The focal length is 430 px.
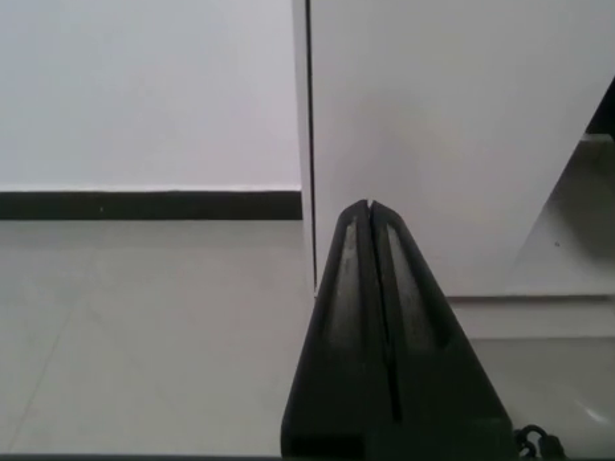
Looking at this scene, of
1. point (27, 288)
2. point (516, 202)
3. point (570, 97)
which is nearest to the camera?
point (570, 97)

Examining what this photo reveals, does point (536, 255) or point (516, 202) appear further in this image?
point (536, 255)

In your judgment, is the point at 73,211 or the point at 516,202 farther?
the point at 73,211

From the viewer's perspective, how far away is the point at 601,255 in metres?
0.548

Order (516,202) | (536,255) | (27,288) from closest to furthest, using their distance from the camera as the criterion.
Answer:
(516,202)
(536,255)
(27,288)

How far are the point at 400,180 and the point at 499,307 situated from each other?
0.360 metres

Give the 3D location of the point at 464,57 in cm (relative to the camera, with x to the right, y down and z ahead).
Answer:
(11.0, -12.1, 29.2)

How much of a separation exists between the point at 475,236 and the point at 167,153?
1.541 feet

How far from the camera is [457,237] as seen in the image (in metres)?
0.434

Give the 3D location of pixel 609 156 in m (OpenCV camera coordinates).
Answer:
(0.464, -0.114, 0.625)

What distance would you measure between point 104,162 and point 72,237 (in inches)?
6.17

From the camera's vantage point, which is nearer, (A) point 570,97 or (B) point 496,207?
(A) point 570,97

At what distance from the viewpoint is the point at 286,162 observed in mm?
677

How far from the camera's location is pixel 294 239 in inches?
28.56

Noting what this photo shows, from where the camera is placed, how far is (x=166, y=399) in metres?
0.582

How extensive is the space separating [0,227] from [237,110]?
0.487m

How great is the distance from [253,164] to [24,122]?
1.084 ft

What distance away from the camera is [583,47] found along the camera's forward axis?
283mm

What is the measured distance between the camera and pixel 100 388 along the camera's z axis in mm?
594

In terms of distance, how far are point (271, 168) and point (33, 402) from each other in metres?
0.461

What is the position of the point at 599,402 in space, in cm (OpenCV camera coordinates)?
(40.7, 23.9, 56.3)

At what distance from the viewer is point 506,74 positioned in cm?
30.0

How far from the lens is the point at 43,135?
2.140 ft
